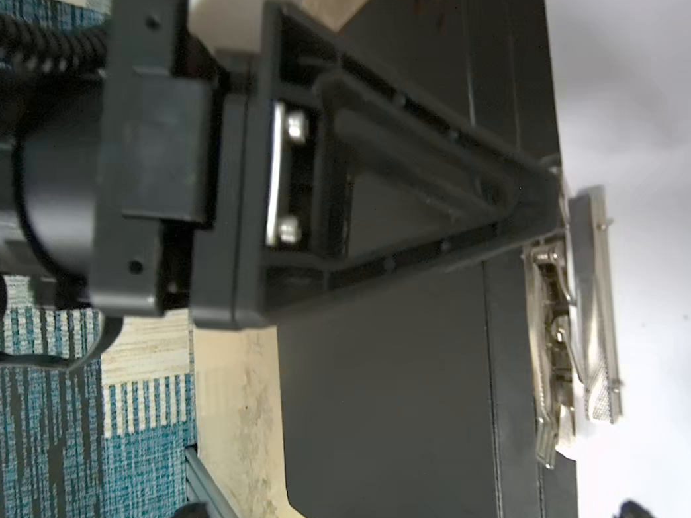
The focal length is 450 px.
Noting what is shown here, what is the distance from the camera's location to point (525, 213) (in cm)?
12.1

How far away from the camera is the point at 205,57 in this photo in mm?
114

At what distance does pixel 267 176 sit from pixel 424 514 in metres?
0.189

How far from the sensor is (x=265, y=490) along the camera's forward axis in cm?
42.3

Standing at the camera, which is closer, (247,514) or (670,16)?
(670,16)

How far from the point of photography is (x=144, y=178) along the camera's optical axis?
4.07 inches

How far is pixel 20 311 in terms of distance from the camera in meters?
0.622

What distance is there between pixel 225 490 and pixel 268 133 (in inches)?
20.89

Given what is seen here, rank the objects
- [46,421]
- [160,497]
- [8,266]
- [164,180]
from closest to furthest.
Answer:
[164,180] < [8,266] < [46,421] < [160,497]

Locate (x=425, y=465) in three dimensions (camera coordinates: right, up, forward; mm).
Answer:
(42, -98, 218)

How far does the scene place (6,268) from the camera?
132mm

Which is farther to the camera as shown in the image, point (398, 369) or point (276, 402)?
point (276, 402)

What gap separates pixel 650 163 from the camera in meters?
0.121

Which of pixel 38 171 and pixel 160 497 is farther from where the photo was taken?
pixel 160 497

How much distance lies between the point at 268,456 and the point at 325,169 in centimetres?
36.0

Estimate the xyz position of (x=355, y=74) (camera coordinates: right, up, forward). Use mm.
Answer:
(3, 42, 112)

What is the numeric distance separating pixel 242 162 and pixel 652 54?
0.119m

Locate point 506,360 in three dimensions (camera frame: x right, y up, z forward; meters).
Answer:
(0.065, -0.038, 0.171)

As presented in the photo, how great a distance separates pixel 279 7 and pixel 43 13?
67.1 centimetres

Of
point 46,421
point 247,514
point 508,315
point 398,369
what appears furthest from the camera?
point 46,421

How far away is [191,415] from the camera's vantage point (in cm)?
72.6

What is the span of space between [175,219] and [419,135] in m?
0.061

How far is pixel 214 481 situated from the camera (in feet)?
1.939
